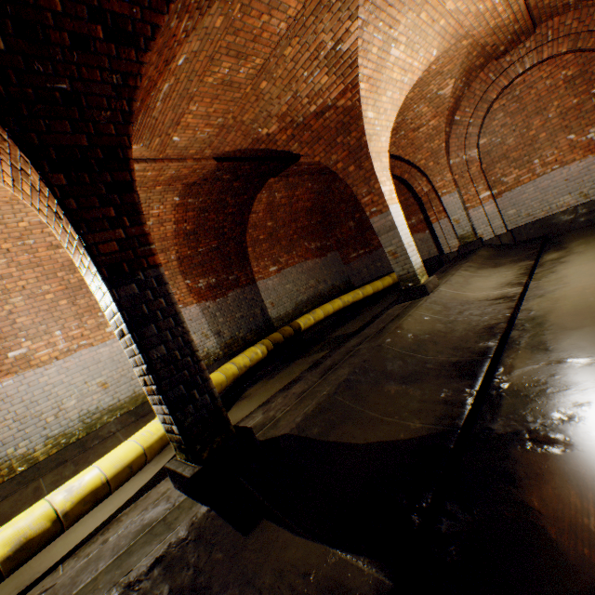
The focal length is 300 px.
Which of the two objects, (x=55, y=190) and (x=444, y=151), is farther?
(x=444, y=151)

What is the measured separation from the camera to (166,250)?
7496 mm

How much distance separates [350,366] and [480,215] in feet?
25.3

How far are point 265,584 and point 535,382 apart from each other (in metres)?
2.72

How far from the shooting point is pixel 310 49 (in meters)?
4.30

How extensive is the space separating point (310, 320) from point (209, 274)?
3.24 metres

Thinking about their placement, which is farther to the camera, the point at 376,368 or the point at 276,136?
the point at 276,136

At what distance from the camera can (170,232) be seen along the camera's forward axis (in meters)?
7.41

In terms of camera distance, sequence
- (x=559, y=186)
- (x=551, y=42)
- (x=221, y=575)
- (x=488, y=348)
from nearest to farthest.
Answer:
(x=221, y=575) → (x=488, y=348) → (x=551, y=42) → (x=559, y=186)

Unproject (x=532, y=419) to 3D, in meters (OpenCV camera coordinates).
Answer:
(1.83, 0.95, 2.32)

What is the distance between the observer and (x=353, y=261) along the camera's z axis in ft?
40.9

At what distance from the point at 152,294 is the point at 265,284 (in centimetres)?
720

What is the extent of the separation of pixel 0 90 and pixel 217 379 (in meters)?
5.04

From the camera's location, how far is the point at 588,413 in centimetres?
215

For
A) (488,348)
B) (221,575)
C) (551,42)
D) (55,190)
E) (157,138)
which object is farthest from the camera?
(551,42)

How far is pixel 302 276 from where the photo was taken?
1092cm

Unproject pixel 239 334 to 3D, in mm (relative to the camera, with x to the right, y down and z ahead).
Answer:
(-1689, 1068, 8648)

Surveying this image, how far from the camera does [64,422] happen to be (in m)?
5.72

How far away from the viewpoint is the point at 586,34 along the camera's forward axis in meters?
6.55

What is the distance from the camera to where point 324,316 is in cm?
958

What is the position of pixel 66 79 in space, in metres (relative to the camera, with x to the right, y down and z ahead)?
(-1.70, -1.60, 2.19)

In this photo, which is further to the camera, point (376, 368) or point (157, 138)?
point (157, 138)

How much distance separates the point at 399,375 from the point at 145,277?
287cm
